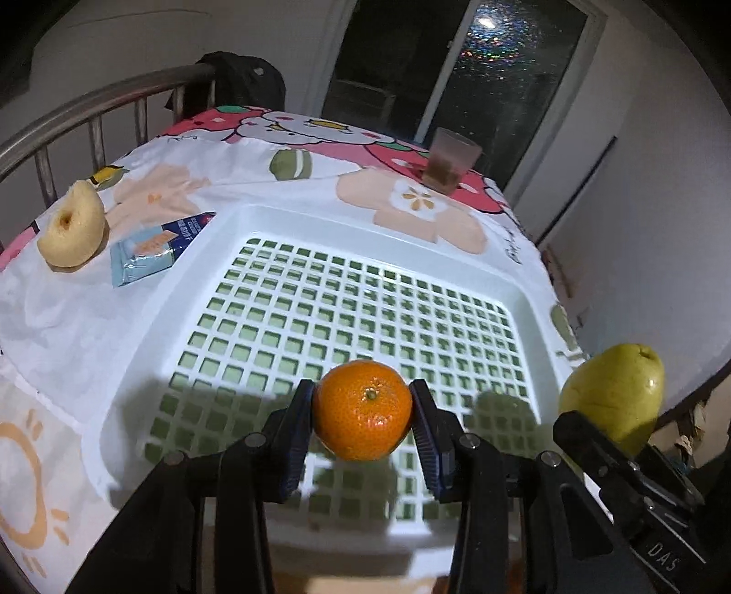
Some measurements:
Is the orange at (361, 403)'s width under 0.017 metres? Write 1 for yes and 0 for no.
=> 0
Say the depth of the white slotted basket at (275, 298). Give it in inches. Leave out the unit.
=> 7.7
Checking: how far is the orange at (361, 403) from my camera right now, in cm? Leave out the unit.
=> 9.4
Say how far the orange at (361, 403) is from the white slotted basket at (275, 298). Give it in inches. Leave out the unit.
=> 5.0
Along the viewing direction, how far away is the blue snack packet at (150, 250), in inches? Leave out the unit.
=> 7.0
